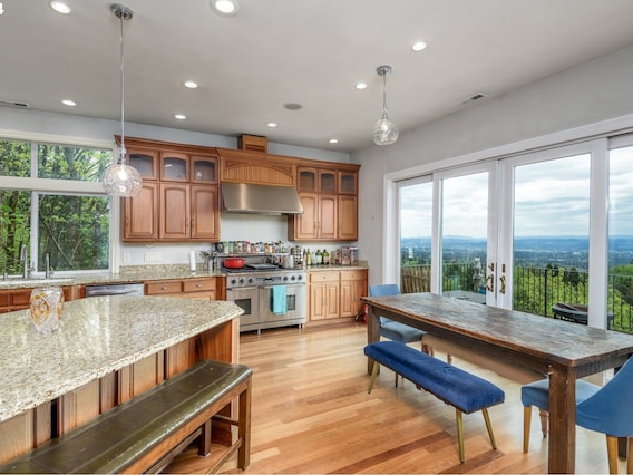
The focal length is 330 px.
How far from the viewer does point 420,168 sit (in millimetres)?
4433

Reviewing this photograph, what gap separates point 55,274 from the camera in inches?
155

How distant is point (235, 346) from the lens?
218cm

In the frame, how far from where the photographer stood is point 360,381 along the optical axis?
3105 millimetres

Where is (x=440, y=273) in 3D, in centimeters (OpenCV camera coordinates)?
(160, 47, 429)

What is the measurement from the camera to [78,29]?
2.30 m

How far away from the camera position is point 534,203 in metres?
3.31

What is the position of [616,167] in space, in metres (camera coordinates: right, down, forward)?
(2.44, -0.57, 2.73)

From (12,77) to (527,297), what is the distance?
538cm

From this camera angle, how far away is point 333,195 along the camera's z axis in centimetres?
558

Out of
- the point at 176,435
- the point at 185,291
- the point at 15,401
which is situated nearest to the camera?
the point at 15,401

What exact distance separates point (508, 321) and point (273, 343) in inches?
108

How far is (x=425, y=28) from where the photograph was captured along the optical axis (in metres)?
2.34

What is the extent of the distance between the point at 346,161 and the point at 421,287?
2645 mm

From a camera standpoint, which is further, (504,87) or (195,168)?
(195,168)

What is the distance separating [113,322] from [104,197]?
10.5ft

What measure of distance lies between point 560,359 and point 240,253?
13.5 ft

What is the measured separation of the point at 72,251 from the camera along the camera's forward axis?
4100mm

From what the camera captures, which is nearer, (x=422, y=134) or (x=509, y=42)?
(x=509, y=42)

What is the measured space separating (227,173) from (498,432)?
416 cm

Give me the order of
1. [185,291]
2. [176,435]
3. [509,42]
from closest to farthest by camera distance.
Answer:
[176,435], [509,42], [185,291]

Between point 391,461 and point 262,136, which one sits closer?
point 391,461

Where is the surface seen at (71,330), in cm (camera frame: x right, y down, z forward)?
(-121, 46, 160)
